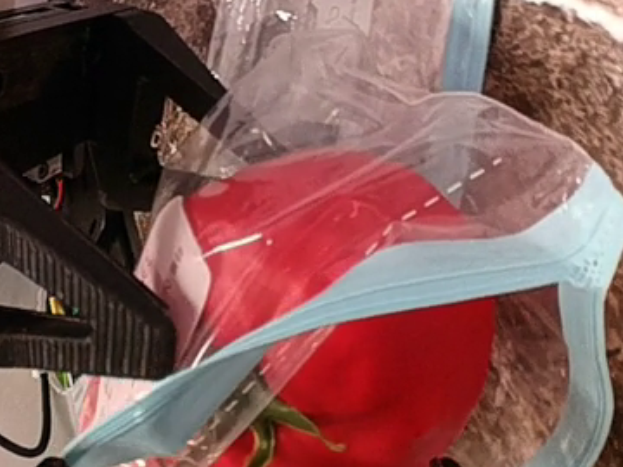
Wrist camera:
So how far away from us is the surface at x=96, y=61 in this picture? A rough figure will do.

That's 17 cm.

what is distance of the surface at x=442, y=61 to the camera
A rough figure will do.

Somewhere near 16 cm.

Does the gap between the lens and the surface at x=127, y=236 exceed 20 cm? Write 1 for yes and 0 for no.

1

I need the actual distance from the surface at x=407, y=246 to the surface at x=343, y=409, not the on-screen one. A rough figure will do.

My estimate is 3 cm.

